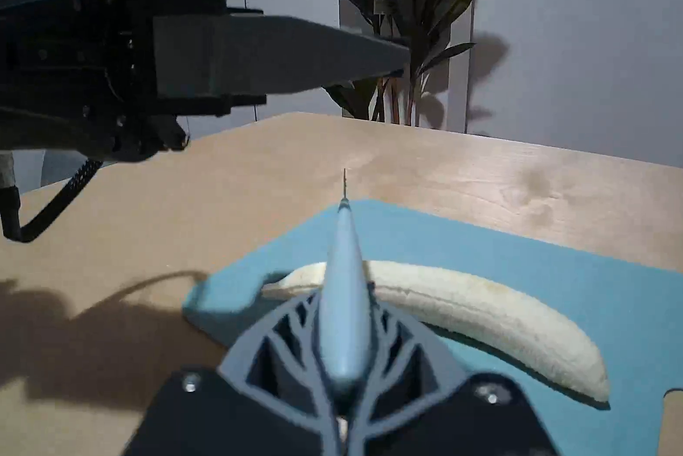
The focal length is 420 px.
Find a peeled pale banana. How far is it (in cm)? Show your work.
Position in the image: (484, 312)
Edges: (373, 260), (605, 369)
Size in pixels = sqrt((605 - 373)^2 + (369 - 260)^2) = 256 px
Actual size: about 12.0 cm
Distance from the camera = focal length * actual size / size in pixels = 420 * 12.0 / 256 = 19.7 cm
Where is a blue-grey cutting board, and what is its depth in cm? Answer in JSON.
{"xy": [575, 263], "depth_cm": 26.5}
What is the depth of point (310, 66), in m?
0.136
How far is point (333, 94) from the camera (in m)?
1.526
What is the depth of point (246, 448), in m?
0.061
